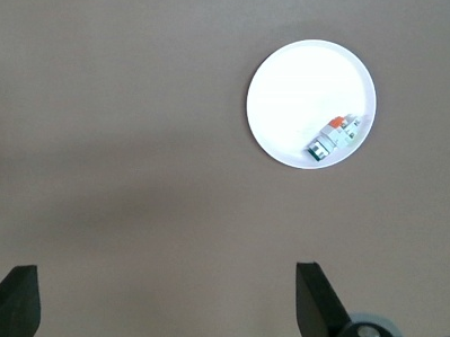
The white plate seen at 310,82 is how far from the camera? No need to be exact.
It's 63 cm away.
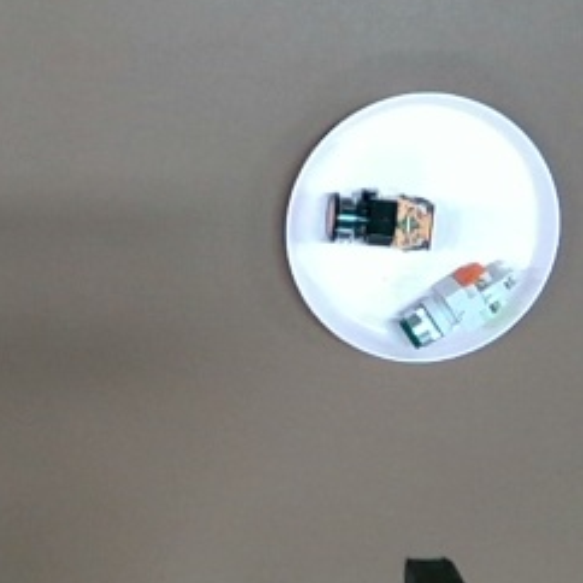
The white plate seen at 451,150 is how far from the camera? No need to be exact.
It's 63 cm away.
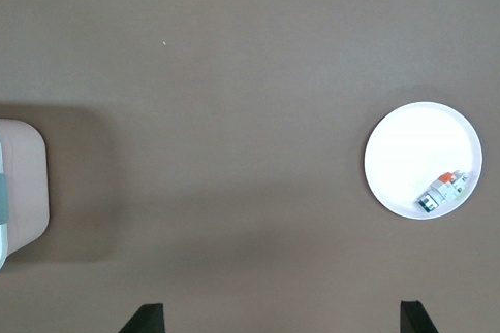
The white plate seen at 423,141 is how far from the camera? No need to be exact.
It's 63 cm away.
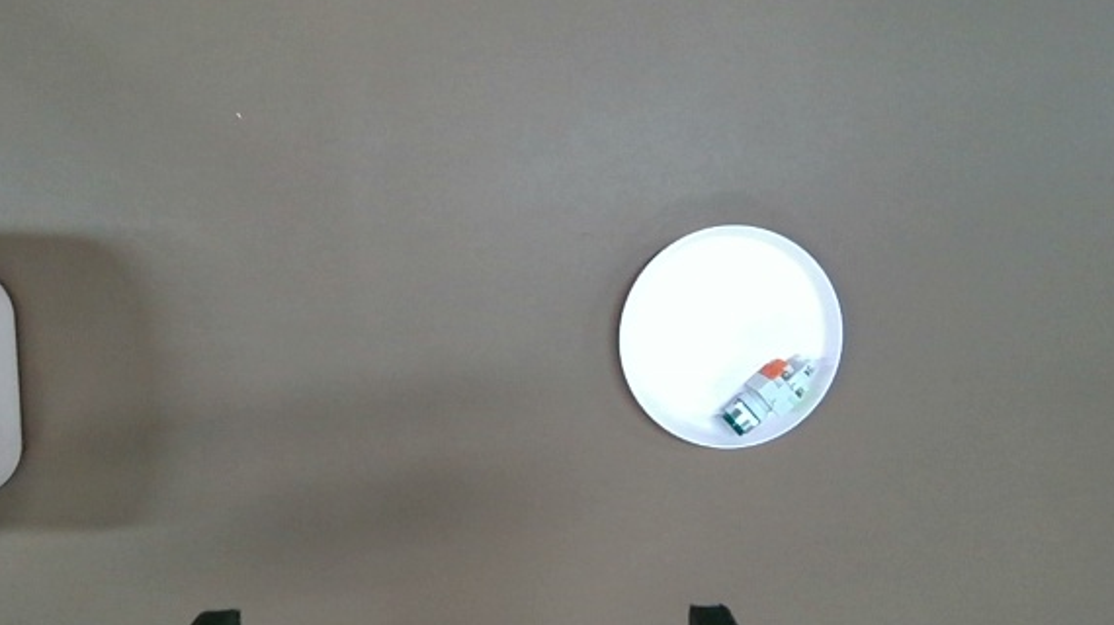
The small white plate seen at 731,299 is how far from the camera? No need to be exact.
It's 63 cm away.
